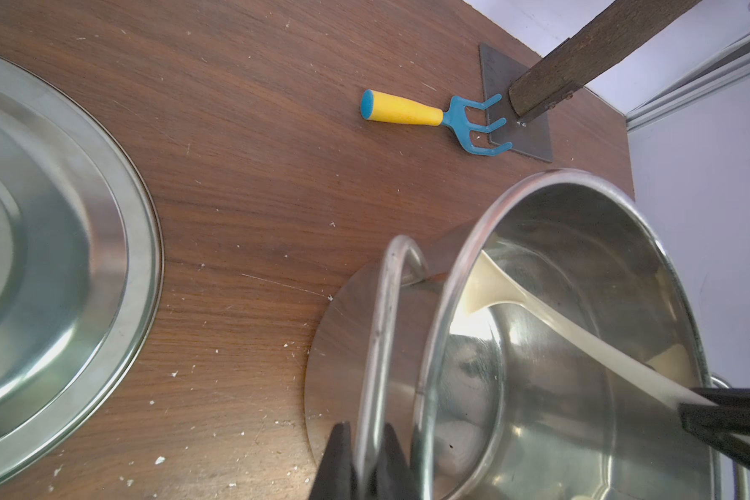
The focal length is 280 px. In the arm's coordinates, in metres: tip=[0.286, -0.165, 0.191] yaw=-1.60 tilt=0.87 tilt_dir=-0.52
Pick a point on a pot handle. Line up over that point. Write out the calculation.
Pot handle: at (382, 301)
Where the gripper would land: (262, 377)
Offset right in the image ≈ -0.001 m
Offset up in the image ≈ 0.036 m
Image right, in the arm's axes = (cos(yaw), sin(yaw)) = (cos(-1.60), sin(-1.60)) = (-0.029, -1.000)
Image up, in the arm's axes = (-sin(yaw), cos(yaw)) = (1.000, -0.029)
Move = offset right × image right + offset up × image up = -0.001 × (-0.029, -1.000) + 0.036 × (1.000, -0.029) = (0.036, 0.000) m
New position = tip + move = (0.286, -0.165) + (0.036, 0.000) = (0.322, -0.165) m
Distance to move = √(0.036² + 0.000²) = 0.036 m
Lined up already (within 0.02 m)? 0.036 ≥ 0.02, so no
